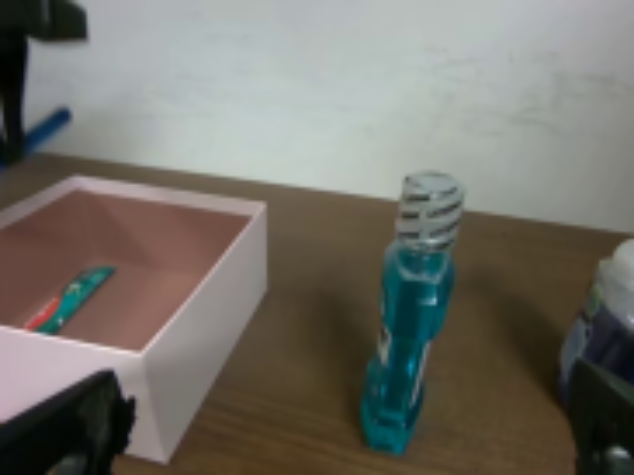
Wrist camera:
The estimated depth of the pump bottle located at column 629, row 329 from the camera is 251 mm.
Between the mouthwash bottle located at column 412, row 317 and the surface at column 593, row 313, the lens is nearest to the mouthwash bottle located at column 412, row 317.
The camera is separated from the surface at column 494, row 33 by 498 mm.
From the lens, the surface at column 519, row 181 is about 573 mm away.
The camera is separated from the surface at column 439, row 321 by 219 mm.
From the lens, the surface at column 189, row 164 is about 680 mm away.
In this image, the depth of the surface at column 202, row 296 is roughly 274 mm.
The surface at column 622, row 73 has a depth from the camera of 485 mm.
